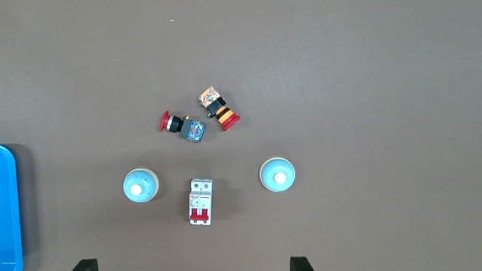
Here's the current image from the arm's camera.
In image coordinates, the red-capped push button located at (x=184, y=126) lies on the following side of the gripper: left.
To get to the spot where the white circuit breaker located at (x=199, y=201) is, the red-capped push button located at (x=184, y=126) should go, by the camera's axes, 2.8cm to the right, 12.8cm down and 2.4cm back.
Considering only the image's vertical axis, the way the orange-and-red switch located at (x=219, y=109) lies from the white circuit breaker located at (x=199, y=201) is up.
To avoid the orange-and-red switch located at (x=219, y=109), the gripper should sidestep left.
